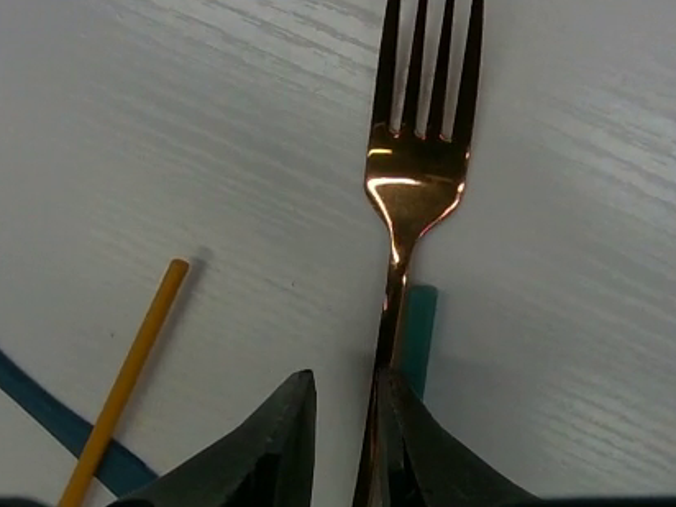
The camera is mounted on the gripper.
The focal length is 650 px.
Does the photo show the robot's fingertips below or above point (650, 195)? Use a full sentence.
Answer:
The robot's fingertips appear below point (650, 195) in the photo.
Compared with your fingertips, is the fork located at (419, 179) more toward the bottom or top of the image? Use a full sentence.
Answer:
The fork located at (419, 179) is nearer the top of the image than the fingertips.
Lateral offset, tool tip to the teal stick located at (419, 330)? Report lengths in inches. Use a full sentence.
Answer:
The arm's lateral step to align the jaws with the teal stick located at (419, 330) is 0.7 inches to the right.
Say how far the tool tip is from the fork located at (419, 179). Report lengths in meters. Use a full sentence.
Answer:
The separation between the fingertips and the fork located at (419, 179) measures 0.049 meters.
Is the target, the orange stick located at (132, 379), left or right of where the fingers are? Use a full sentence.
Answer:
The side of the gripper that the orange stick located at (132, 379) is on is the left.
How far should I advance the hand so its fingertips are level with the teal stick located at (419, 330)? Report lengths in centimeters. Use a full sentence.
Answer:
Counting only the direction the gripper points, the teal stick located at (419, 330) is ahead of the jaw tips by 1.5 centimeters.
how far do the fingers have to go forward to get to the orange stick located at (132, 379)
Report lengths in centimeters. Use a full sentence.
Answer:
In the pointing direction, the distance still to close between the jaws and the orange stick located at (132, 379) is 1.5 centimeters.
